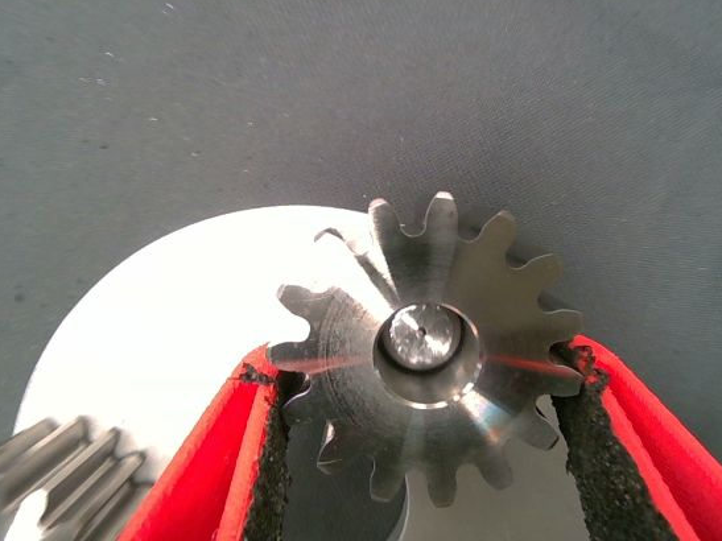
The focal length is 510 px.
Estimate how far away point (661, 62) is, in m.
0.116
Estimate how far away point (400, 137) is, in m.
0.120
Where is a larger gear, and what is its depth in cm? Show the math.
Position in the image: (433, 416)
Edge pixels: (380, 200), (463, 462)
Span in pixels = sqrt((463 - 380)^2 + (462 - 200)^2) = 275 px
Actual span ≈ 4.2 cm
Distance from the camera = focal length * actual span / span in pixels = 510 * 4.2 / 275 = 7.8 cm
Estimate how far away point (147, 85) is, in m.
0.119
